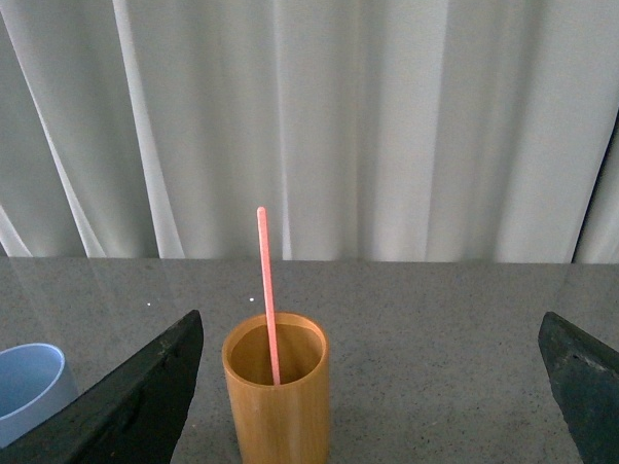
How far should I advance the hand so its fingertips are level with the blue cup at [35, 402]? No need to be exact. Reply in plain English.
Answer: The remaining forward travel before the fingers are even with the blue cup at [35, 402] is 12 centimeters.
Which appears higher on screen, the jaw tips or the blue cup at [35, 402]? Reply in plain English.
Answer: In the shot, the jaw tips appear higher than the blue cup at [35, 402].
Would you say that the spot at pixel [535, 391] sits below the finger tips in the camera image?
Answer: Yes.
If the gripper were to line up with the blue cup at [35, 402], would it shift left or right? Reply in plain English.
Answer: With respect to the fingers, the blue cup at [35, 402] is located on the left.
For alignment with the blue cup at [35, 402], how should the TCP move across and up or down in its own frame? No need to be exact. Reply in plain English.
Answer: The sideways and vertical offset from the gripper's axis to the blue cup at [35, 402] is 23 centimeters left and 19 centimeters down.
